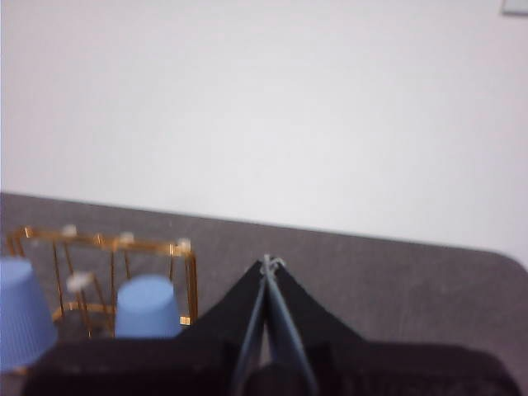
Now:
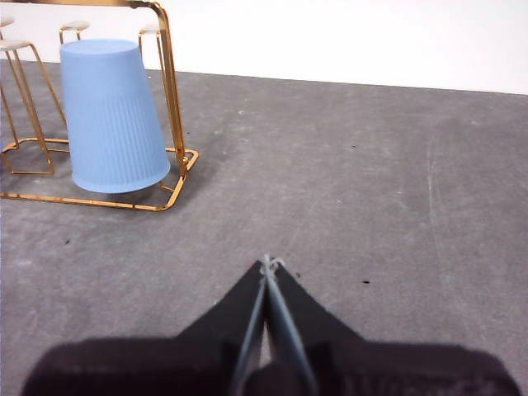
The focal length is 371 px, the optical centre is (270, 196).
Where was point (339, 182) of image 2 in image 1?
hidden
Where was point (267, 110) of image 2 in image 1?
hidden
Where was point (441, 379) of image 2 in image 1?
on the gripper
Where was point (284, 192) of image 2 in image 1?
hidden
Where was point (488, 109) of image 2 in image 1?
[459, 270]
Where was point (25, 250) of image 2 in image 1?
out of view
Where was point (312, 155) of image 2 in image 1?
hidden
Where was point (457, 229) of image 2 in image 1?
out of view
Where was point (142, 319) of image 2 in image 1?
out of view
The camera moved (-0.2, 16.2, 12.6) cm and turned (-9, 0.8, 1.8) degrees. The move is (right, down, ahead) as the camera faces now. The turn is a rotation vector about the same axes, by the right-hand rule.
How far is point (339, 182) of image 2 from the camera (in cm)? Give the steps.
In image 1: hidden, so can't triangulate
Estimated depth ≈ 41.2 cm
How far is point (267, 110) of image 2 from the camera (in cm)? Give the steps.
In image 1: hidden, so can't triangulate
Estimated depth ≈ 59.1 cm
